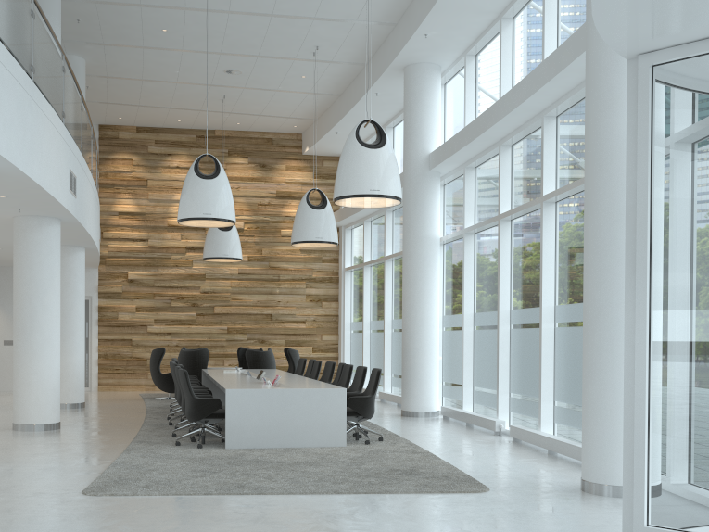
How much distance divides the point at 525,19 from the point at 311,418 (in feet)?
21.1

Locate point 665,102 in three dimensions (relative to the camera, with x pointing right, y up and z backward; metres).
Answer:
(1.89, 0.99, -5.21)

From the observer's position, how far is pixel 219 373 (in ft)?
45.9

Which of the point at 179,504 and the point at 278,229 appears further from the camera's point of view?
the point at 278,229

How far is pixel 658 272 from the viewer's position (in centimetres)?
514

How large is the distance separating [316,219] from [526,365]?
5.18 metres

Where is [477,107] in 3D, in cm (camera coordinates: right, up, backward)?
(202, 257, -1393)

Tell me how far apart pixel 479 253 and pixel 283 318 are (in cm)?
877

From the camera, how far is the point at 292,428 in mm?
9937

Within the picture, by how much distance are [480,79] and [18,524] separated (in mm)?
10500

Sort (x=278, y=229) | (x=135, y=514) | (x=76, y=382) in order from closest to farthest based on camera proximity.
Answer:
(x=135, y=514), (x=76, y=382), (x=278, y=229)

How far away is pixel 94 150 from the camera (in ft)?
52.7

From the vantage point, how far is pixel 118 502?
6.51 metres

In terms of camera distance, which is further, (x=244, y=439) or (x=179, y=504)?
(x=244, y=439)

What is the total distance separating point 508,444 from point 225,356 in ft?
38.1

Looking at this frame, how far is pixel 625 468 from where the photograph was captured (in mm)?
5172

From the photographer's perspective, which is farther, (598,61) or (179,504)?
(598,61)

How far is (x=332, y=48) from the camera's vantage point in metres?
15.6

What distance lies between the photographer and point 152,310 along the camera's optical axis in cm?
2070

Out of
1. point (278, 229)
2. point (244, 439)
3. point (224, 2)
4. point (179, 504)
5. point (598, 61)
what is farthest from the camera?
point (278, 229)

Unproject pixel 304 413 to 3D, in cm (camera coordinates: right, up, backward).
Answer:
(-62, -182, -999)

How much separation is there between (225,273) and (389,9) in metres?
9.31

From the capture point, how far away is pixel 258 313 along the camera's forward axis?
21162 millimetres
